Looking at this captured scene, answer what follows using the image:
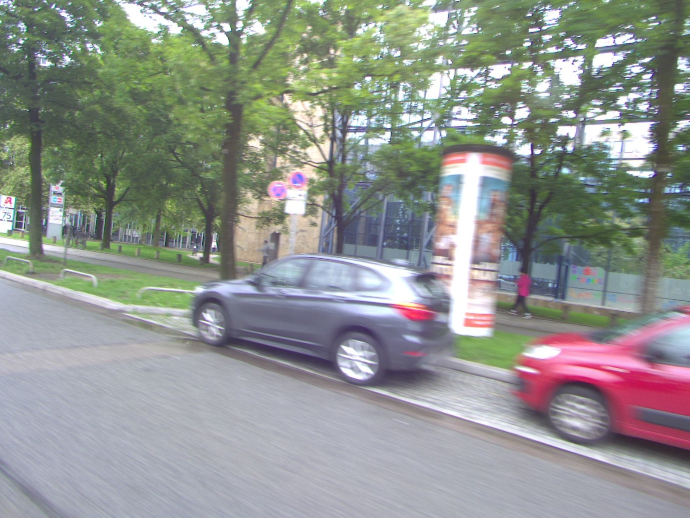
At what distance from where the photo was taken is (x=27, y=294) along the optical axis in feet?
31.4

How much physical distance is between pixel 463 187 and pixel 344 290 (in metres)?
3.62

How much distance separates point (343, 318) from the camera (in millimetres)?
5512

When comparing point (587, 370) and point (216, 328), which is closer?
point (587, 370)

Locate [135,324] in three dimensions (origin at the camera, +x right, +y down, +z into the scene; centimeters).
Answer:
(-454, 138, 938)

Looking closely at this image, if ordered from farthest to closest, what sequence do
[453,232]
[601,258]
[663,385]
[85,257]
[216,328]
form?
[601,258] > [85,257] > [453,232] > [216,328] > [663,385]

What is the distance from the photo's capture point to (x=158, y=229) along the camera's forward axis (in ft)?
124

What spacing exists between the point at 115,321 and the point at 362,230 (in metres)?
25.5

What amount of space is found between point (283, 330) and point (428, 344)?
2071mm

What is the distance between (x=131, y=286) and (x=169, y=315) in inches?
145

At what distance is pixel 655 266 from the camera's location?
7.10 metres

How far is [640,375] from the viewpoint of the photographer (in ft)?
12.9

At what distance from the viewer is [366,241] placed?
32265 mm

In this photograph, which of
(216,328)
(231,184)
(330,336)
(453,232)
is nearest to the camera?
(330,336)

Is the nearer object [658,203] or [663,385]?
[663,385]

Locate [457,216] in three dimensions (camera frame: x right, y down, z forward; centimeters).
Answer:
(229, -82, 855)

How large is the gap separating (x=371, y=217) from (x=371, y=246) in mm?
1916

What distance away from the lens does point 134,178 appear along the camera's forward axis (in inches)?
808

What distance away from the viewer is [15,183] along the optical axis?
39318 mm

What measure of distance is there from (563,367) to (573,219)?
12.6 meters

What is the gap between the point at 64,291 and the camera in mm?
9942

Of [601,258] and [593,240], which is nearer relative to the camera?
[593,240]

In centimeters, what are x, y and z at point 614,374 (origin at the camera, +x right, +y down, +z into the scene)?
(265, 109, 406)
